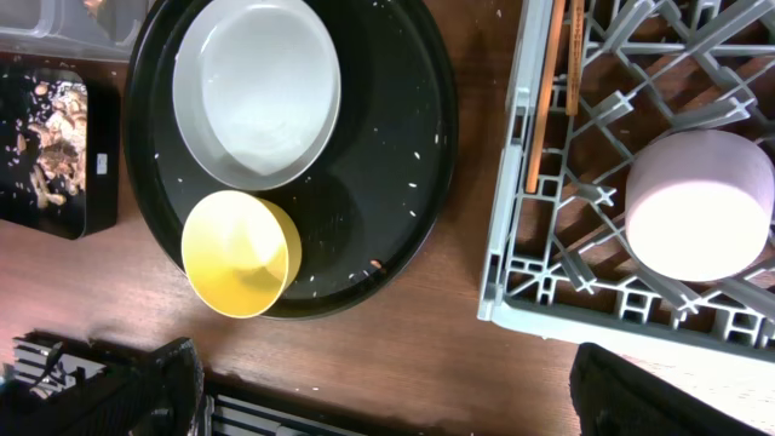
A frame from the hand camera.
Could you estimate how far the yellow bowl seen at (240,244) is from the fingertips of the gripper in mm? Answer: About 354mm from the yellow bowl seen at (240,244).
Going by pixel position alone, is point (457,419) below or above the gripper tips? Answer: Point (457,419) appears below the gripper tips in the 2D image.
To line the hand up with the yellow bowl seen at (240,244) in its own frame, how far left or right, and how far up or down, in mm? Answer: The gripper should go 154mm left and 127mm down.
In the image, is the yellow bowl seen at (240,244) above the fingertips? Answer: Yes.
